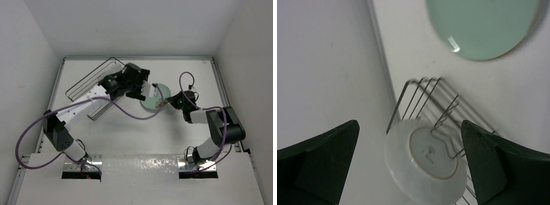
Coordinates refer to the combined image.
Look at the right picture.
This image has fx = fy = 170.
Quick check: how far is the larger plate at (425, 166) from the surface at (527, 34)? Answer in a sentence.
Answer: That's roughly 11.3 inches.
Would you say the larger plate at (425, 166) is behind the surface at (342, 183), depth-wise, from the camera's view?
Answer: Yep.
Roughly how far is the surface at (477, 21) from the surface at (313, 49) in the actual scene? Tell me briefly.
Answer: 17.8 inches or so.
How far away does the surface at (429, 19) sit from the point where this was shot? Tell me briefly.
Answer: Around 15.5 inches.
How far is the surface at (527, 34) from where the picture was taken? Tell me briefly.
Answer: 10.5 inches or so.
What depth would a depth sensor at the camera report for the surface at (313, 163)? Answer in a sentence.
Answer: The depth is 3.4 inches.
Please compare the surface at (313, 49) and the surface at (477, 21) and say which is nearer to the camera. Answer in a sentence.
Answer: That would be the surface at (477, 21).
Is the surface at (311, 11) out past 30 inches from the camera?
Answer: Nope.
